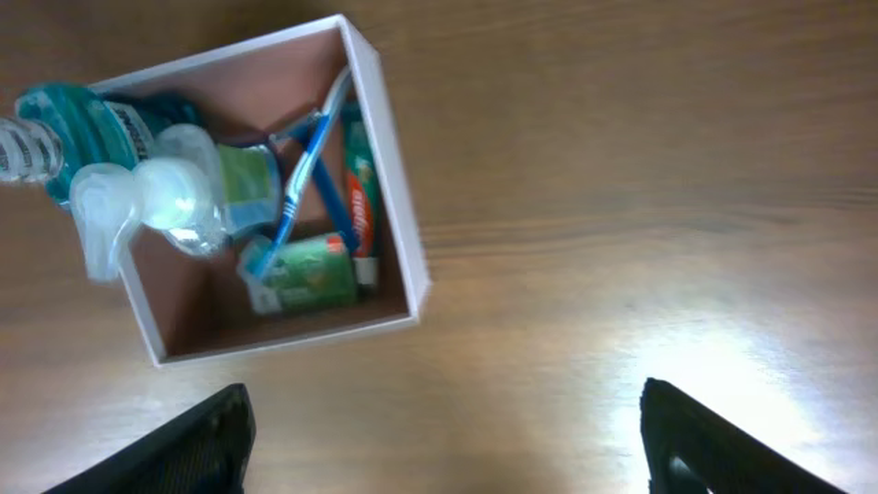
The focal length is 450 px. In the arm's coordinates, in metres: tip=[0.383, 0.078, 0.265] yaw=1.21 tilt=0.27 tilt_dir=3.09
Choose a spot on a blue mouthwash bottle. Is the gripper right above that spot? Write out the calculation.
Blue mouthwash bottle: at (74, 129)
Where the gripper would land: (464, 229)
Gap right in the picture ≈ -0.210 m
Gap up in the picture ≈ 0.070 m
Picture right, in the arm's axes = (cos(yaw), sin(yaw)) = (cos(1.21), sin(1.21)) = (0.353, 0.936)
Picture up, in the arm's axes = (-sin(yaw), cos(yaw)) = (-0.936, 0.353)
Move = gap right × picture right + gap up × picture up = -0.210 × (0.353, 0.936) + 0.070 × (-0.936, 0.353) = (-0.140, -0.172) m
Target = tip + move = (0.383, 0.078) + (-0.140, -0.172) = (0.243, -0.094) m
Distance to move = √((-0.140)² + (-0.172)²) = 0.222 m
Lined up (within 0.02 m)? 0.222 ≥ 0.02, so no
